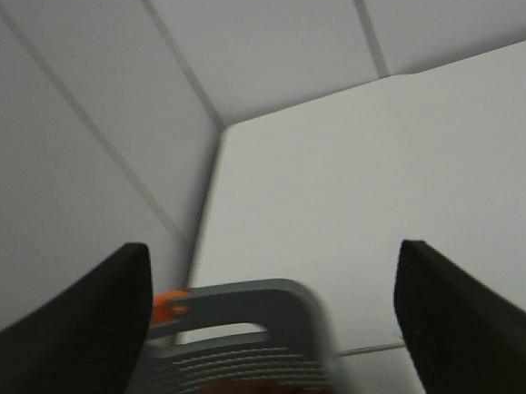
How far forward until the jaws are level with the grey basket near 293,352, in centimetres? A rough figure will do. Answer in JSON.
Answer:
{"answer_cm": 20}
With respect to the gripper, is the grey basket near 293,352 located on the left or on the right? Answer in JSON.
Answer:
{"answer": "right"}
